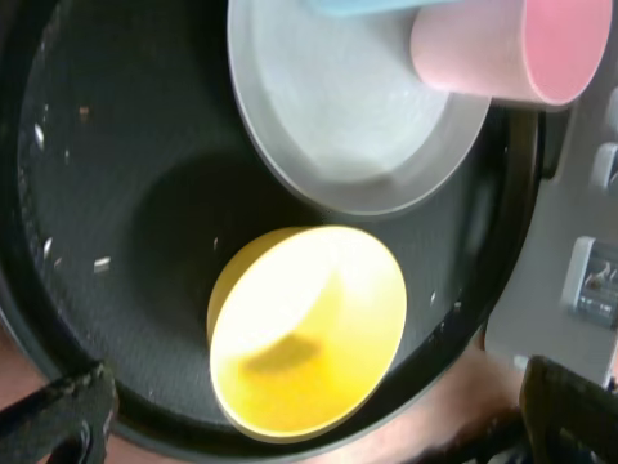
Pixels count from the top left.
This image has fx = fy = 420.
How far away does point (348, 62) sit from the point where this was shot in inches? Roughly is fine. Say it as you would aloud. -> ten inches
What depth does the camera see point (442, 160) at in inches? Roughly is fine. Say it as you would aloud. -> eleven inches
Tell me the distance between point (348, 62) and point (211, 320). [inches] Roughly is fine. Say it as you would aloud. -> six inches
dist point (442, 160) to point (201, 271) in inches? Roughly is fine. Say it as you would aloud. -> seven inches
